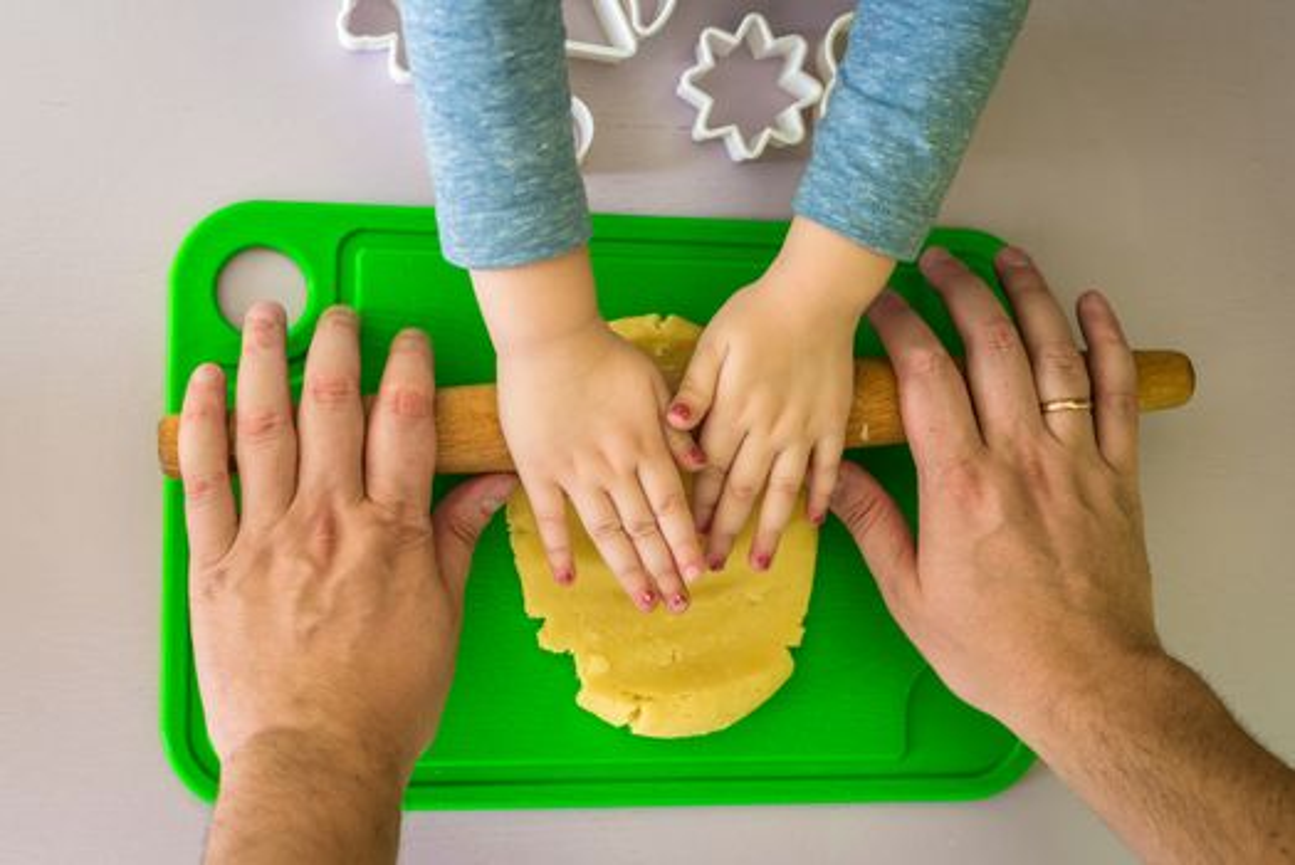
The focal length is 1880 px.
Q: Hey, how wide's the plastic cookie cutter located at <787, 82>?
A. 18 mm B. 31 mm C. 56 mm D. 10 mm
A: C.
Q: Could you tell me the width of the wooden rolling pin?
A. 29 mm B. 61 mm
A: A.
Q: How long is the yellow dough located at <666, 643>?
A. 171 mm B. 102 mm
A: A.
